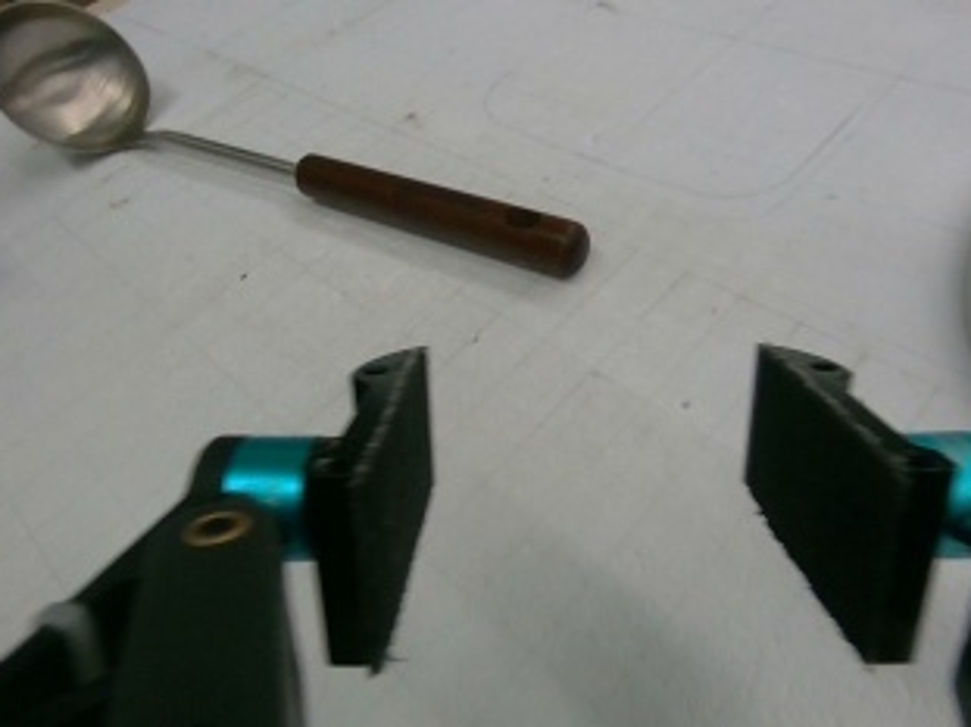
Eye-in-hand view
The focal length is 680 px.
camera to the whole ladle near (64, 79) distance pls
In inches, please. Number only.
12.7
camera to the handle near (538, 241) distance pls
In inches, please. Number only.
8.6
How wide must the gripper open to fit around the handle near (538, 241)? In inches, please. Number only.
0.7
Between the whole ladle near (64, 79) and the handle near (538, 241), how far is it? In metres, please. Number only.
0.268
